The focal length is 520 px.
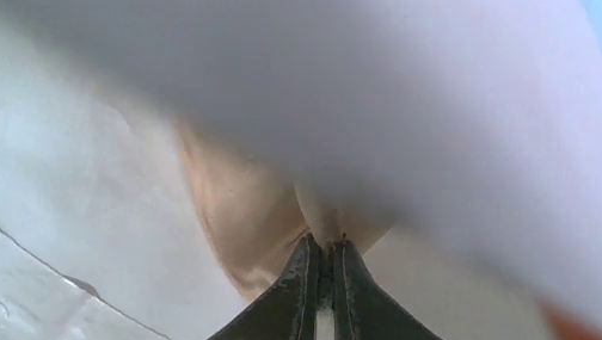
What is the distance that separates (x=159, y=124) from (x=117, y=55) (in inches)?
1.51

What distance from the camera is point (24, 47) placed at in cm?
24.0

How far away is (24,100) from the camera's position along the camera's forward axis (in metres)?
0.243

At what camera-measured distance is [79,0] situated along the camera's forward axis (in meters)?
0.247

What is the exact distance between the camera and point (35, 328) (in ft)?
0.922

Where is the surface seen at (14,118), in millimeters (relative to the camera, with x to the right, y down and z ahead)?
(-130, -23, 243)

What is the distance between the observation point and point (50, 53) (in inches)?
9.64

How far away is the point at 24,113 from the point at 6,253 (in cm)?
7.3

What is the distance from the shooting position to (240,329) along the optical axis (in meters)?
0.083

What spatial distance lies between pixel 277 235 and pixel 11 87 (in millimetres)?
137

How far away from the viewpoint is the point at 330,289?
0.423 ft

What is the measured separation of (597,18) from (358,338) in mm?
430

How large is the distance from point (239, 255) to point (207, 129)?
78mm

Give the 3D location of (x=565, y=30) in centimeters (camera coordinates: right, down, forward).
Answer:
(20.7, -10.9, 39.4)

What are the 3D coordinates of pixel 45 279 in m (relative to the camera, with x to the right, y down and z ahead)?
(-0.134, 0.058, 0.275)

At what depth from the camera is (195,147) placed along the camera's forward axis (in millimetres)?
265

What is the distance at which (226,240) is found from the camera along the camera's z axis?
245 mm
